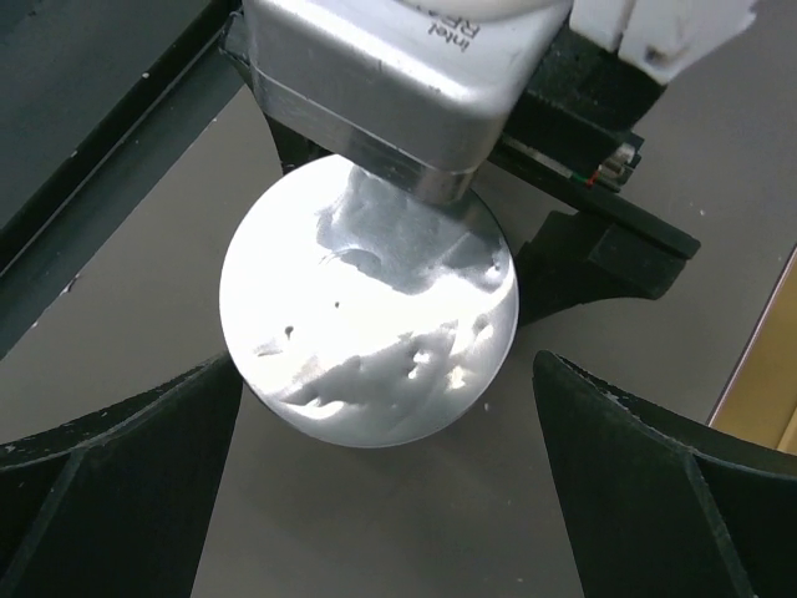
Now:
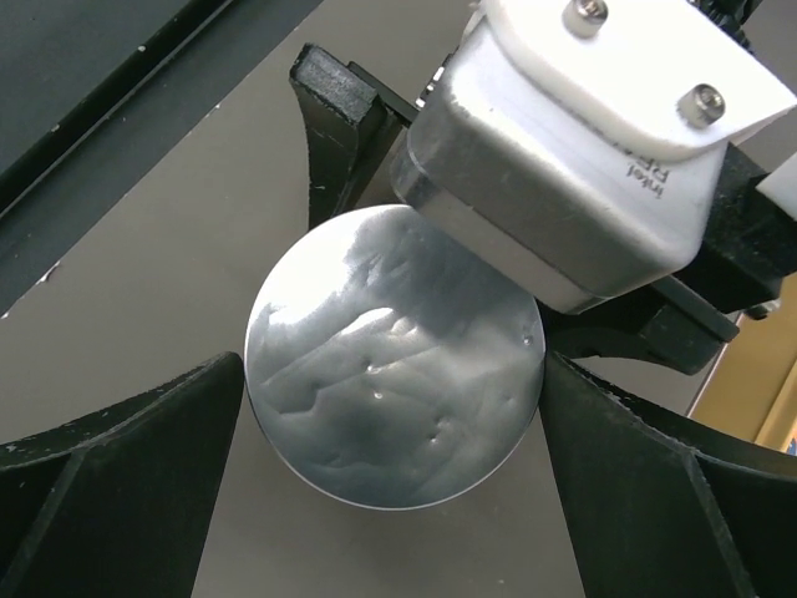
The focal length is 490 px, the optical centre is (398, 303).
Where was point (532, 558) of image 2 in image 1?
[557, 554]
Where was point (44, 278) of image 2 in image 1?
[66, 289]
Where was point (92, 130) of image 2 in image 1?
[109, 154]
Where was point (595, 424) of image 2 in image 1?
on the gripper
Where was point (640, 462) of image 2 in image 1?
on the gripper
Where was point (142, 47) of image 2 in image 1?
[146, 74]
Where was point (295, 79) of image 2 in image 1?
[224, 49]
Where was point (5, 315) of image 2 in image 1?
[34, 324]
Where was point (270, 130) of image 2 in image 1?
[264, 135]
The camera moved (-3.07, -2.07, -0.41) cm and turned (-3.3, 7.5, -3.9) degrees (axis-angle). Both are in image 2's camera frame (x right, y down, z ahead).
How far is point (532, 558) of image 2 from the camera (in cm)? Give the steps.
In image 1: (557, 554)
Lens distortion: small
Corrected for the turn = (557, 554) rotated by (3.3, -7.5, 3.9) degrees = (470, 520)
Parallax in x = 470 − 532 = -62 px
Pixels from centre = 470 − 398 = 72 px
Depth = (focal length × move right − pixels from centre × move ahead) / parallax = (490 × (-3.07) − 72 × (-0.41)) / (-62) = (-1504.3 − (-29.52)) / (-62) = -1474.78 / (-62) = 23.8 cm
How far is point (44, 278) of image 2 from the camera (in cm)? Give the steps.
In image 1: (66, 289)
Lens distortion: small
Corrected for the turn = (66, 289) rotated by (3.3, -7.5, 3.9) degrees = (-36, 230)
Parallax in x = -36 − 44 = -80 px
Pixels from centre = -36 − 398 = -434 px
Depth = (focal length × move right − pixels from centre × move ahead) / parallax = (490 × (-3.07) − (-434) × (-0.41)) / (-80) = (-1504.3 − 177.94) / (-80) = -1682.24 / (-80) = 21.0 cm
